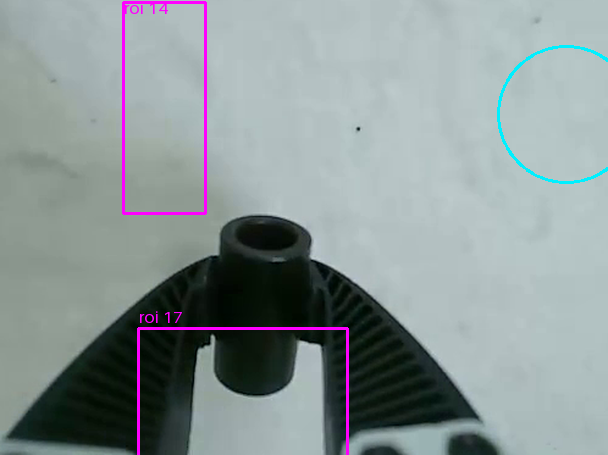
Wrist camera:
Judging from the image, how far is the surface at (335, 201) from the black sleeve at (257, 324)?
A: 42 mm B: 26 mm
A
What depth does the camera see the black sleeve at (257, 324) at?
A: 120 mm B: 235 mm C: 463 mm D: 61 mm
A
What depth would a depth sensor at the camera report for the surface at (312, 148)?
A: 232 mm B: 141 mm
B
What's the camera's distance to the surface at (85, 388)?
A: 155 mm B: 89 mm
B
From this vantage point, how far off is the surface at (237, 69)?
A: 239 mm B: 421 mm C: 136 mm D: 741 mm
C
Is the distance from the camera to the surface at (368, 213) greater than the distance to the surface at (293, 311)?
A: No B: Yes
B
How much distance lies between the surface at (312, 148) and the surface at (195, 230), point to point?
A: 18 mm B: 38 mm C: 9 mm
B
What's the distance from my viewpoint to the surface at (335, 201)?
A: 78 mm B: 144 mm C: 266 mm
B
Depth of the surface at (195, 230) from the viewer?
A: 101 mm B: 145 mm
B
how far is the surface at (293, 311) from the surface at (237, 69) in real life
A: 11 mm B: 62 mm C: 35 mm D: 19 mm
B
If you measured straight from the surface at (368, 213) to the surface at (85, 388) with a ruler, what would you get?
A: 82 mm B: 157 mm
A
